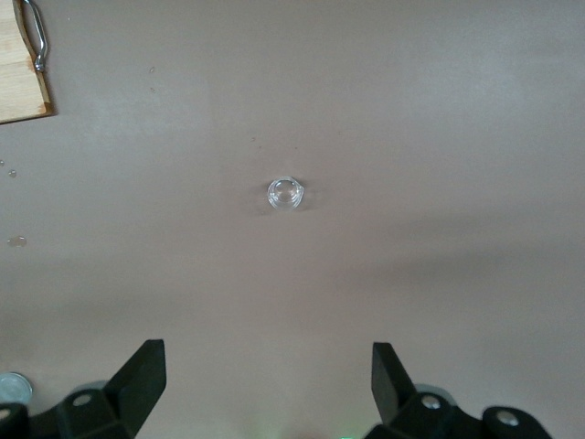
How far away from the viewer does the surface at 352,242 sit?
Approximately 57.6 centimetres
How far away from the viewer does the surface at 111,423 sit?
Approximately 9.0 centimetres
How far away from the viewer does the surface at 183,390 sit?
Approximately 62.9 centimetres
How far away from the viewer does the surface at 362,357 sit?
Approximately 61.7 centimetres
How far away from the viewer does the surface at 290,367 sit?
Approximately 62.1 centimetres
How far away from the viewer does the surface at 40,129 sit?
Approximately 53.8 centimetres
